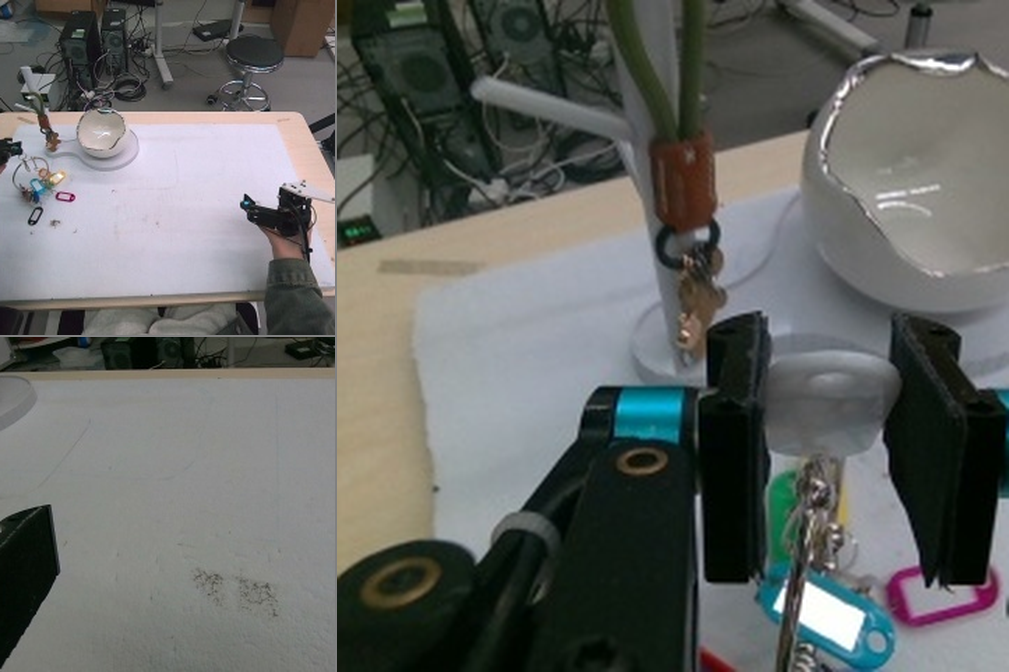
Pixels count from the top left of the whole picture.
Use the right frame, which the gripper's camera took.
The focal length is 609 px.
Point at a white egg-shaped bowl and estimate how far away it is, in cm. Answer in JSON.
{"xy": [937, 169], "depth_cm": 34.6}
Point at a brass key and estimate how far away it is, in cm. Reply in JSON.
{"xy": [696, 301], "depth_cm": 26.5}
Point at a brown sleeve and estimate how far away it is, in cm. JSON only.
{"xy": [683, 174], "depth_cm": 21.1}
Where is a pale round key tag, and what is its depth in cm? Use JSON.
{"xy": [828, 407], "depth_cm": 9.9}
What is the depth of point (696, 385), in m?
0.295
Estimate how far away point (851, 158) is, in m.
0.317
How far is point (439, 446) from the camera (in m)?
0.286
